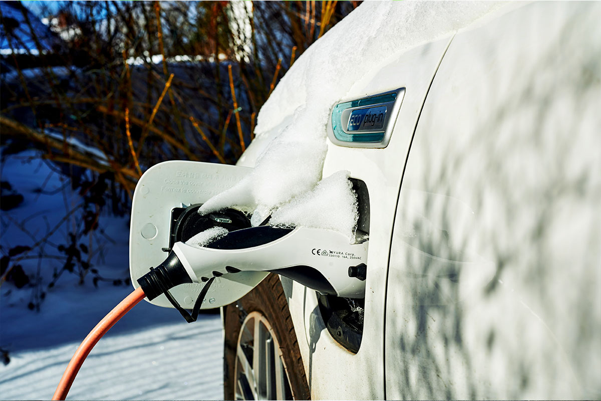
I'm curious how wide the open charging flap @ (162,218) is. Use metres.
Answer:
Around 0.180m
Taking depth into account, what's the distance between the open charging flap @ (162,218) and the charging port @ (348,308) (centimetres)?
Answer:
Around 25.0cm
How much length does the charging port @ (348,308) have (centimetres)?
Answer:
Around 17.2cm
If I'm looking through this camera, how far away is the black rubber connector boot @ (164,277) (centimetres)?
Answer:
Around 69.5cm
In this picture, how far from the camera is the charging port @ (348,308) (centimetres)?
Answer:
Around 71.9cm
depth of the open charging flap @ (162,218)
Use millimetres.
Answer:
Around 795mm
